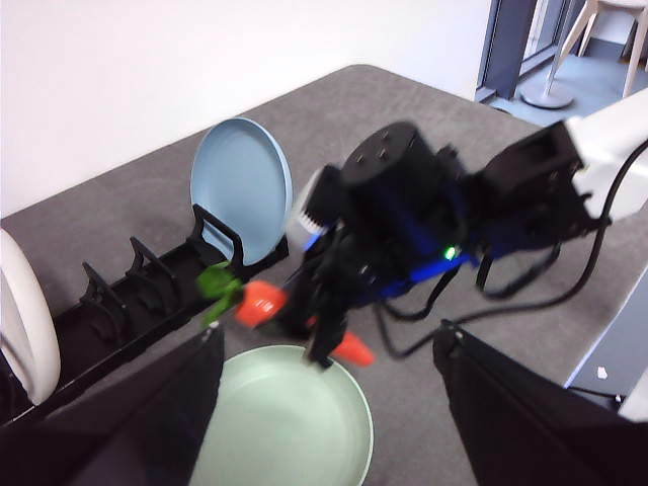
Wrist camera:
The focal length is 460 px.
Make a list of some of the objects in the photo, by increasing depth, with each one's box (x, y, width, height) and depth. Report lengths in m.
white plate: [0, 230, 61, 175], 0.409 m
light green plate: [190, 345, 184, 141], 0.492 m
black dish rack: [0, 205, 289, 227], 0.562 m
light blue plate: [190, 117, 103, 148], 0.644 m

